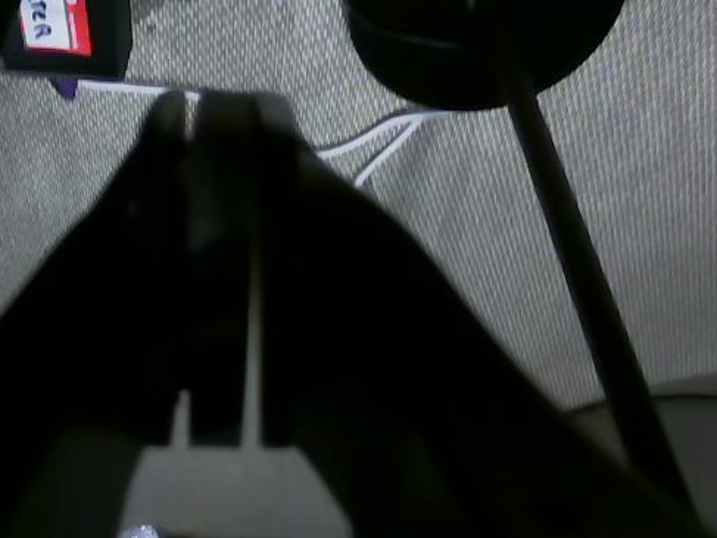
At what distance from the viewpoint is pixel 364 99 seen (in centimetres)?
61.6

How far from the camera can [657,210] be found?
72.0cm

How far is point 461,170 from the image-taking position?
67.3 centimetres

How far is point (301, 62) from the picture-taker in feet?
1.926

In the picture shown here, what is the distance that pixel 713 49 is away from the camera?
0.614 meters

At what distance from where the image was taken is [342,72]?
597 millimetres

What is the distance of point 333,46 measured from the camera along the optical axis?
1.910ft

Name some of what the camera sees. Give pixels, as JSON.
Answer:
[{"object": "red label", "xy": [56, 5]}]
